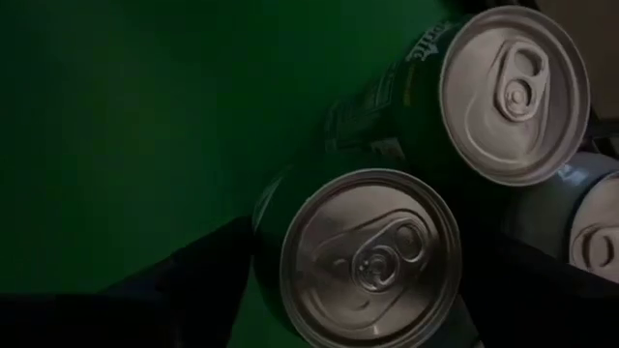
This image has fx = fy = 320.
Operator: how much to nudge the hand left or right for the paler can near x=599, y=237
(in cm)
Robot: Just about 8 cm right.
